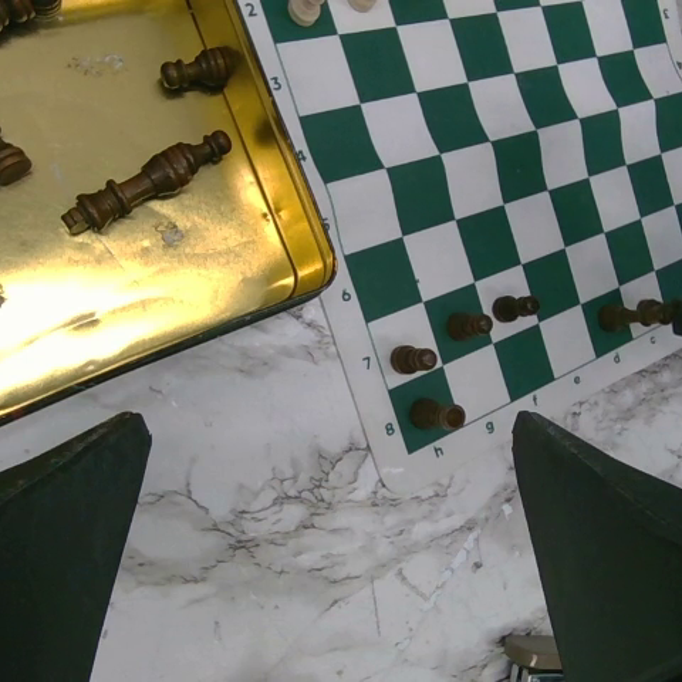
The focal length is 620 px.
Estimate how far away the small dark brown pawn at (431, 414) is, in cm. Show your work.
Real size ≈ 3.0 cm
Opposite edges: (411, 410), (464, 422)
Apparent size = √((464 - 411)² + (422 - 410)²) = 54 px
Distance = focal length · real size / apparent size = 620 · 3.0 / 54 = 34.4 cm
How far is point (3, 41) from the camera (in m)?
0.252
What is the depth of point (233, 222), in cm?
29.2
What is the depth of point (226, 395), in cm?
29.1
